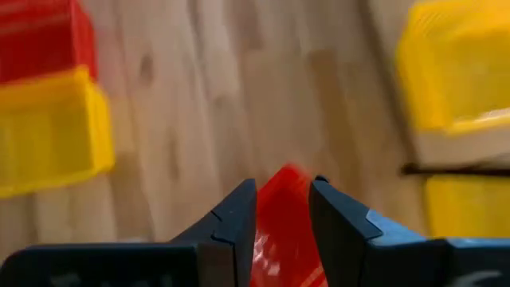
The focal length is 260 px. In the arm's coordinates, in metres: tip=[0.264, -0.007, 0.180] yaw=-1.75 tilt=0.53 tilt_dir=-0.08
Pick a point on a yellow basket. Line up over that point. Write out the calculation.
Yellow basket: at (56, 131)
Where the gripper would land: (279, 189)
Error right in the picture ≈ -0.267 m
Error up in the picture ≈ 0.068 m
Picture right, in the arm's axes = (cos(yaw), sin(yaw)) = (cos(-1.75), sin(-1.75)) = (-0.178, -0.984)
Picture up, in the arm's axes = (-sin(yaw), cos(yaw)) = (0.984, -0.178)
Move = error right × picture right + error up × picture up = -0.267 × (-0.178, -0.984) + 0.068 × (0.984, -0.178) = (0.114, 0.251) m
Goal = tip + move = (0.264, -0.007) + (0.114, 0.251) = (0.378, 0.244) m
Distance to move = √(0.114² + 0.251²) = 0.276 m
Already lined up (within 0.02 m)? 0.276 ≥ 0.02, so no
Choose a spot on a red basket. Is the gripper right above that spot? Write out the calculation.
Red basket: at (288, 266)
Where the gripper would land: (279, 189)
Error right in the picture ≈ 0.008 m
Error up in the picture ≈ -0.081 m
Picture right, in the arm's axes = (cos(yaw), sin(yaw)) = (cos(-1.75), sin(-1.75)) = (-0.178, -0.984)
Picture up, in the arm's axes = (-sin(yaw), cos(yaw)) = (0.984, -0.178)
Move = error right × picture right + error up × picture up = 0.008 × (-0.178, -0.984) + (-0.081) × (0.984, -0.178) = (-0.081, 0.007) m
Goal = tip + move = (0.264, -0.007) + (-0.081, 0.007) = (0.183, 0.000) m
Distance to move = √((-0.081)² + 0.007²) = 0.081 m
Lined up (within 0.02 m)? 0.081 ≥ 0.02, so no
